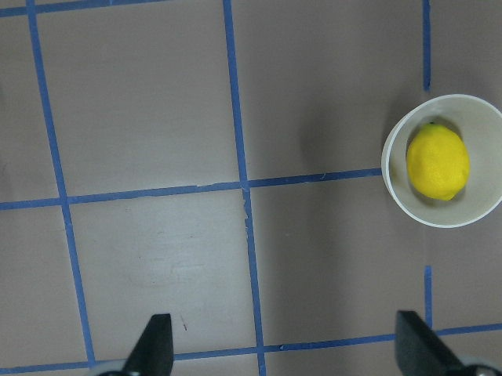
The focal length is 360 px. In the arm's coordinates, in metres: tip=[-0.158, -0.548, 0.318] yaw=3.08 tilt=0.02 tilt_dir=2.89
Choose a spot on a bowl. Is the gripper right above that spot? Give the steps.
Bowl: pixel (467, 115)
Spot straight below the gripper: (259, 204)
Offset right in the image ~ 0.244 m
Offset up in the image ~ 0.108 m
Image right, in the arm's axes = (cos(yaw), sin(yaw)) = (cos(3.08), sin(3.08)) = (-0.998, 0.062)
Image up, in the arm's axes = (-sin(yaw), cos(yaw)) = (-0.062, -0.998)
Move = offset right * image right + offset up * image up = 0.244 * (-0.998, 0.062) + 0.108 * (-0.062, -0.998) = (-0.250, -0.093) m
Goal = tip + move = (-0.158, -0.548) + (-0.250, -0.093) = (-0.408, -0.641) m
Distance to move = sqrt((-0.250)**2 + (-0.093)**2) = 0.267 m
Lined up (within 0.02 m)? 0.267 >= 0.02, so no
